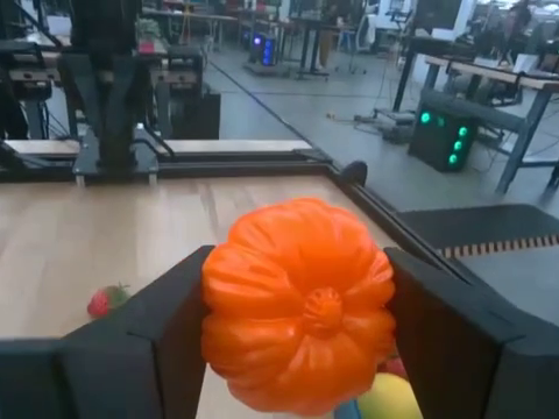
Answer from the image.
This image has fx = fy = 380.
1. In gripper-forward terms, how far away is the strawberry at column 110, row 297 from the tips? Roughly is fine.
19 centimeters
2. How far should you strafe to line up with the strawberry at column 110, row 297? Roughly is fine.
left by 14 centimeters
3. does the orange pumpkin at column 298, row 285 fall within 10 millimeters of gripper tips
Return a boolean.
false
